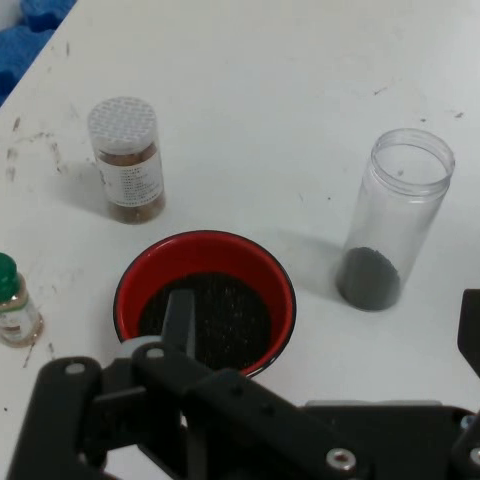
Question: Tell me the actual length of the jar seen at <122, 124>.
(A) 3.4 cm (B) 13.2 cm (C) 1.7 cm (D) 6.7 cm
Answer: (B) 13.2 cm

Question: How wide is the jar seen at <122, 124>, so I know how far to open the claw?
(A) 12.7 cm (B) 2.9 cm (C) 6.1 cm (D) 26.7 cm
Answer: (C) 6.1 cm

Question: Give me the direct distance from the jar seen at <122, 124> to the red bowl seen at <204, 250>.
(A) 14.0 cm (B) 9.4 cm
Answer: (A) 14.0 cm

